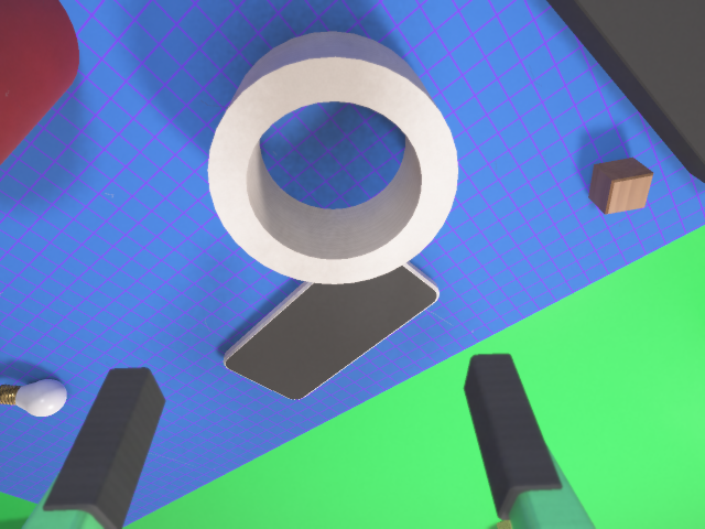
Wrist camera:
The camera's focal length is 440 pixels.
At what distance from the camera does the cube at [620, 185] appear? 228mm
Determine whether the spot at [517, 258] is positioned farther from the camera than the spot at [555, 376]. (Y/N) N
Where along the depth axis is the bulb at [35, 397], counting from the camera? 309mm
